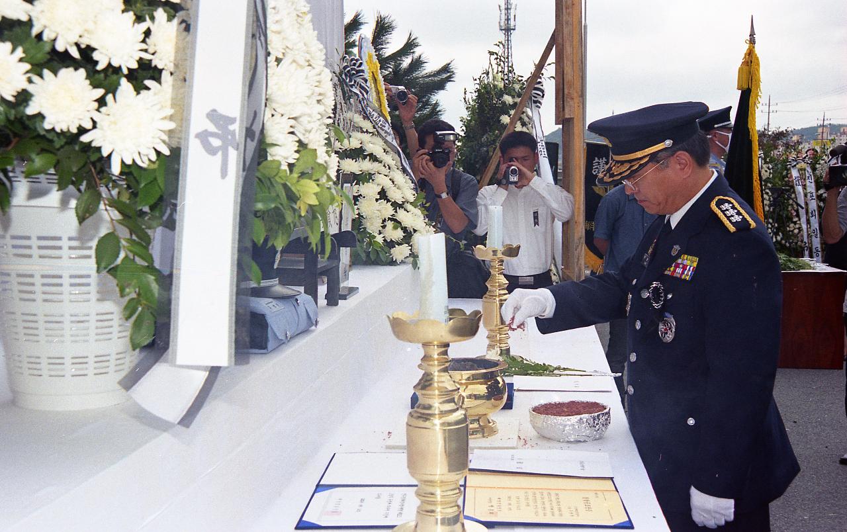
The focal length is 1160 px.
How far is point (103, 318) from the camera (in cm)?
181.6
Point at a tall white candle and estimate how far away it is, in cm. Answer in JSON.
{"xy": [433, 277], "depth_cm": 168.6}
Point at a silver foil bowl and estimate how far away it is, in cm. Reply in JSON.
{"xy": [570, 423], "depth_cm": 239.0}
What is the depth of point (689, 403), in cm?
252.6
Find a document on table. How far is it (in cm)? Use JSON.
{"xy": [543, 462], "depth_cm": 229.8}
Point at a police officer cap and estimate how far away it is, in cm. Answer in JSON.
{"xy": [644, 135], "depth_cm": 263.5}
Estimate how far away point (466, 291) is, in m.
4.230
